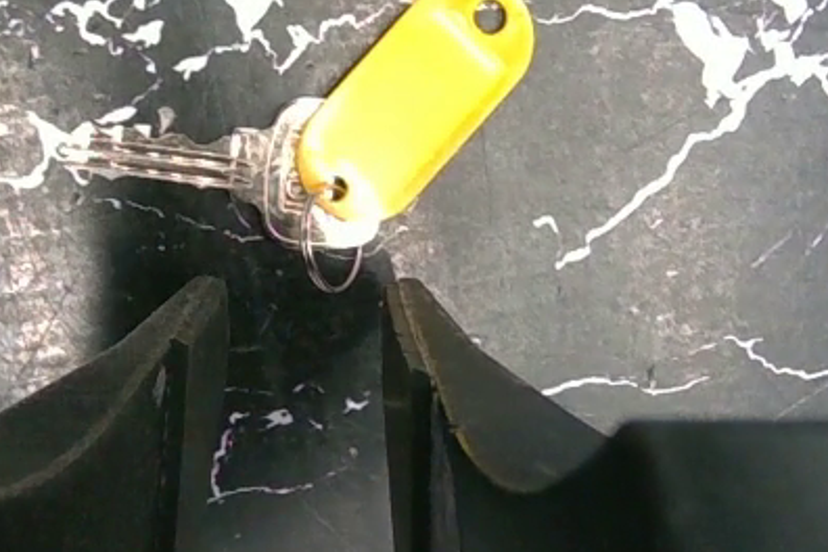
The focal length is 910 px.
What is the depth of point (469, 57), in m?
0.150
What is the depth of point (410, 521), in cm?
10.6
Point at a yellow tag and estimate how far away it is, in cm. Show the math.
Pixel: (440, 70)
Endpoints: (369, 53), (466, 139)
Apparent size = sqrt((466 - 369)^2 + (139 - 53)^2) = 130 px
Actual size ≈ 2.2 cm
Distance = focal length * actual size / apparent size = 910 * 2.2 / 130 = 15.4 cm
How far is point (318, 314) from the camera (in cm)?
15.7
